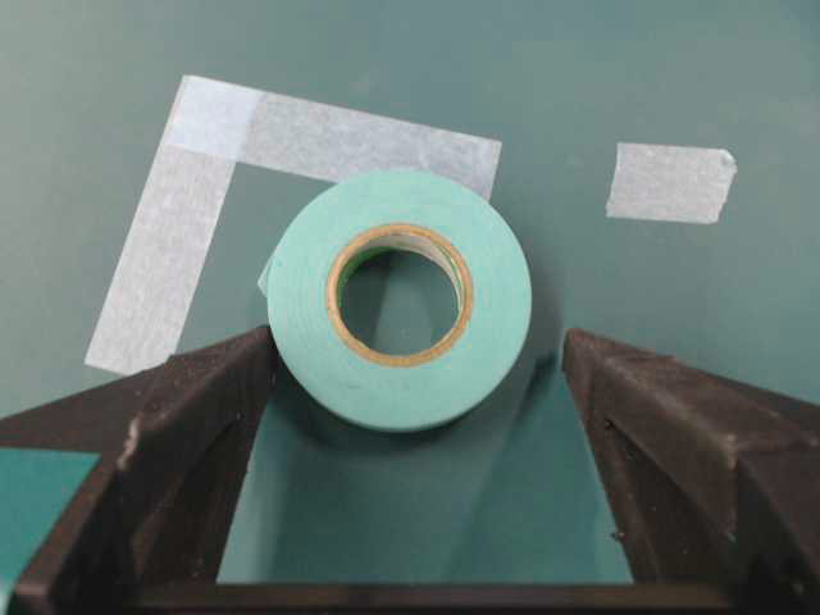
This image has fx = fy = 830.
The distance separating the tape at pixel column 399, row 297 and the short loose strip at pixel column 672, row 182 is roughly 0.07 meters.
